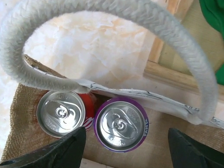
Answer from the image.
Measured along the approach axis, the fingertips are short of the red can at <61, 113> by 3.1 cm.
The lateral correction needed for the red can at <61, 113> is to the left.
